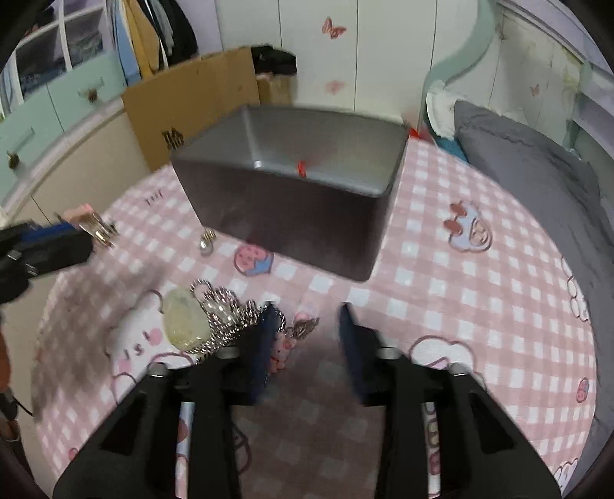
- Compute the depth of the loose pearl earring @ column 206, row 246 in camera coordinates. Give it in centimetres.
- 16.7 cm
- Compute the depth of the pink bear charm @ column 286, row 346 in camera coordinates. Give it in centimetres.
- 12.0 cm
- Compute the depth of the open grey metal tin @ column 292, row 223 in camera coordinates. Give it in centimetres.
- 12.6 cm
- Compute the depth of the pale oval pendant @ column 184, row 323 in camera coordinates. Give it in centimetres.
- 12.1 cm
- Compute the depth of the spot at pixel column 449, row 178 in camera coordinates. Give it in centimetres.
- 20.3 cm
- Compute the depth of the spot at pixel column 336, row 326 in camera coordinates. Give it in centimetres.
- 12.5 cm
